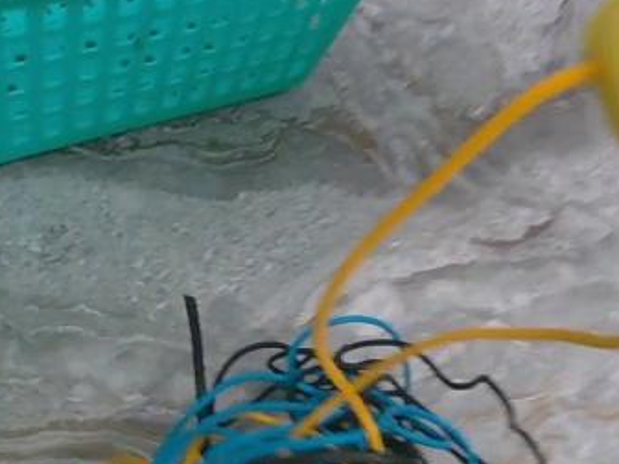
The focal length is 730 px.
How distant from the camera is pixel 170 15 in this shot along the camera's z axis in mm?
217

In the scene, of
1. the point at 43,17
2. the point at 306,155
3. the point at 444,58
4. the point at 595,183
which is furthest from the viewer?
the point at 444,58

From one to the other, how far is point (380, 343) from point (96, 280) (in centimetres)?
9.3

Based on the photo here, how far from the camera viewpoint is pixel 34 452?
0.195m

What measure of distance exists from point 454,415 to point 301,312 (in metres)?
0.059

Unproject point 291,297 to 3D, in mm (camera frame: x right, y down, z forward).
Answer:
(-6, 22, 241)

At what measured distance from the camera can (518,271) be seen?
0.267 metres

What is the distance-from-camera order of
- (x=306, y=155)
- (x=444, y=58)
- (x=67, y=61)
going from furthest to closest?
1. (x=444, y=58)
2. (x=306, y=155)
3. (x=67, y=61)

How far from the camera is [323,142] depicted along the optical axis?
0.291m

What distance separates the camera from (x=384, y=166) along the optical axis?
11.38 inches

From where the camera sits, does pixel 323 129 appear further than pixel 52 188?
Yes

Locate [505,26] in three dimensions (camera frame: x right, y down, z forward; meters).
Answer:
(0.101, -0.106, 0.371)

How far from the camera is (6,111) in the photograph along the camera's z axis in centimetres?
22.2

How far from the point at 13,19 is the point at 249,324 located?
0.110 meters

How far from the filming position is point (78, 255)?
237 millimetres

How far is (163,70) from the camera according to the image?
24.2cm

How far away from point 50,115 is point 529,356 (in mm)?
177

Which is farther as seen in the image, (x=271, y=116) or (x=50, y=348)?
(x=271, y=116)

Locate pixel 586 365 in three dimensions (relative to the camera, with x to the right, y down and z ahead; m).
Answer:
(0.096, 0.046, 0.245)

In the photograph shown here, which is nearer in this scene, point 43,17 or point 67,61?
point 43,17

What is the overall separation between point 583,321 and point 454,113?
4.33 inches

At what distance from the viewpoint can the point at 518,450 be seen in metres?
0.220

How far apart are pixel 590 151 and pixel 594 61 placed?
0.884 ft
